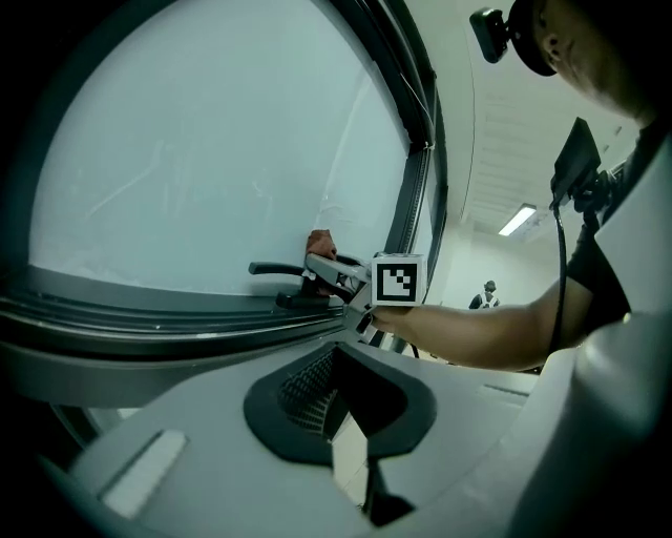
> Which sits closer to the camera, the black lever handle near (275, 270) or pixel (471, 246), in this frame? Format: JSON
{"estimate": "black lever handle near (275, 270)"}
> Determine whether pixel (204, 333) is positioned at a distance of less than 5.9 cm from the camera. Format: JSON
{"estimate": false}
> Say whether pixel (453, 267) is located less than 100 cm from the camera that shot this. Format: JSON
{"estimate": false}
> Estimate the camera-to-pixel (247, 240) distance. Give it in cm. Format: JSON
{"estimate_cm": 20.8}
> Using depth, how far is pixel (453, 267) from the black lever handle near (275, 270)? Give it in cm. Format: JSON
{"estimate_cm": 352.0}
